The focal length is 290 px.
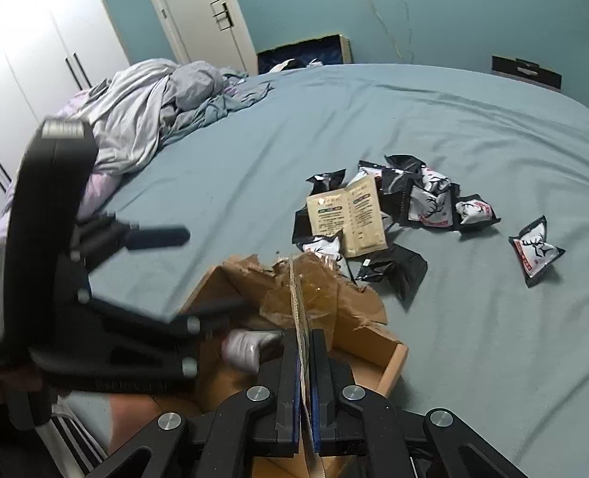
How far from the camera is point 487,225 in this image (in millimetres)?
274

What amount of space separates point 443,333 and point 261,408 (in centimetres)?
21.6

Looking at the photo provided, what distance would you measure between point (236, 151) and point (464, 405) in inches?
22.55

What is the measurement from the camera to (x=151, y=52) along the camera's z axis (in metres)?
2.095

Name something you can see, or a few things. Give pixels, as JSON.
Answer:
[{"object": "flat beige packet", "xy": [300, 315]}, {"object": "open cardboard box", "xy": [389, 358]}, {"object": "white snack packet", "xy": [244, 346]}]

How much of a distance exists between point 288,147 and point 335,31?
1603 millimetres

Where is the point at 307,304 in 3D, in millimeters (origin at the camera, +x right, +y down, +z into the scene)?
(9, 47, 203)

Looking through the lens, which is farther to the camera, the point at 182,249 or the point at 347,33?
the point at 347,33

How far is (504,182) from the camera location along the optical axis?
1.072 ft

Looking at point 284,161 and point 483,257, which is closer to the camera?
point 483,257

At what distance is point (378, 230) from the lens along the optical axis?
0.273 metres

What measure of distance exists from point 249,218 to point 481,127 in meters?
0.459

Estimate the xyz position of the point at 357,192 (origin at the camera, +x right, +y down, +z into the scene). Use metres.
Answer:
(0.067, -0.050, 0.299)

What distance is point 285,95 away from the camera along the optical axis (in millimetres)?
770

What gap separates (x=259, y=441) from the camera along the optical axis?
0.062 metres

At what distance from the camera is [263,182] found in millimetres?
461

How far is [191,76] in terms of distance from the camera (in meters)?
0.797

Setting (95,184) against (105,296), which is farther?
(95,184)
